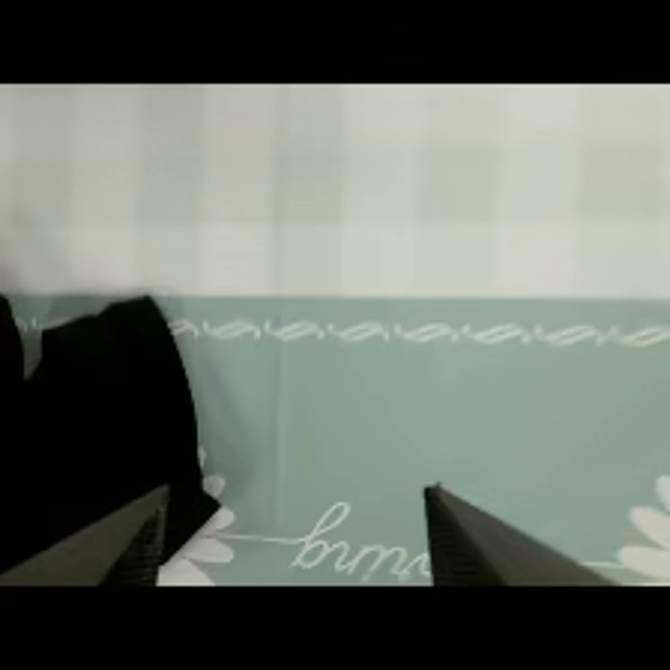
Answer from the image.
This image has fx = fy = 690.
Query: At what distance from the camera does the spot at pixel x=593, y=145 appear? A rough figure will do. Answer in a sentence.
Result: The depth of the spot at pixel x=593, y=145 is 14 inches.
Query: What's the length of the vector from the spot at pixel x=67, y=118 to the spot at pixel x=210, y=213? A rough figure will do. Answer in a sentence.
Result: Going straight from the spot at pixel x=67, y=118 to the spot at pixel x=210, y=213 covers 4 inches.
Query: How far is the spot at pixel x=67, y=118 from where the picture was taken? A rough figure will do. Answer in a sentence.
Result: From where the picture was taken, the spot at pixel x=67, y=118 is about 16 inches away.
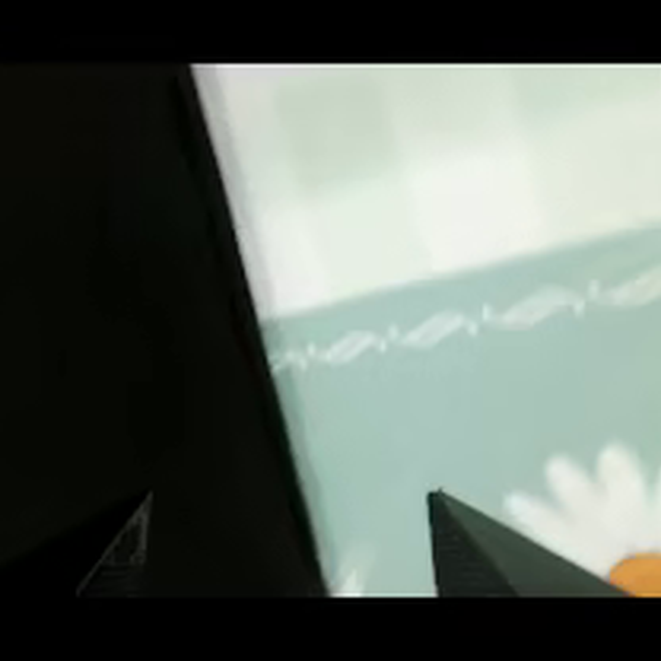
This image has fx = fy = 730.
Query: At what distance from the camera does the spot at pixel x=144, y=309 appear? A rough figure will do. Answer in a sentence.
Result: The depth of the spot at pixel x=144, y=309 is 11 inches.
Query: What's the length of the vector from the spot at pixel x=487, y=122 to the spot at pixel x=144, y=309? A rough figure will do. Answer in a sentence.
Result: Going straight from the spot at pixel x=487, y=122 to the spot at pixel x=144, y=309 covers 5 inches.
Query: How far is the spot at pixel x=344, y=541 from where the picture was taken? A rough figure will do. Answer in a sentence.
Result: From where the picture was taken, the spot at pixel x=344, y=541 is about 13 inches away.
